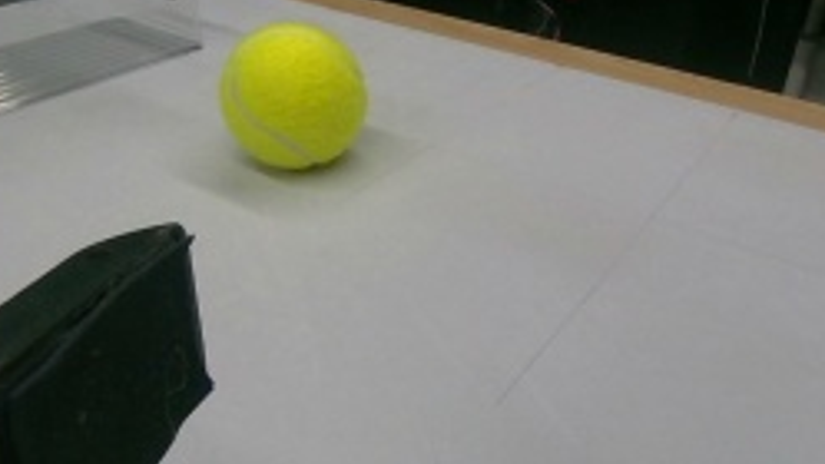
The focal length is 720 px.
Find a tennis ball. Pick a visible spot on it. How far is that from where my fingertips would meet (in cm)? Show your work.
Where the fingertips would meet: at (549, 270), depth ≈ 11.2 cm
Tennis ball: at (289, 77), depth ≈ 30.4 cm
Ahead = object depth - fingertip depth = 30.4 - 11.2 = 19.2 cm
Right of the fingertips ≈ -9.4 cm
Down from the fingertips ≈ -7.0 cm
Straight-line distance = √(ahead² + right² + down²) = √(19.2² + (-9.4)² + (-7.0)²) = 22.5 cm
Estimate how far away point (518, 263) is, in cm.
28.6
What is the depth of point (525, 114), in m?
0.411
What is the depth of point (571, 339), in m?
0.249
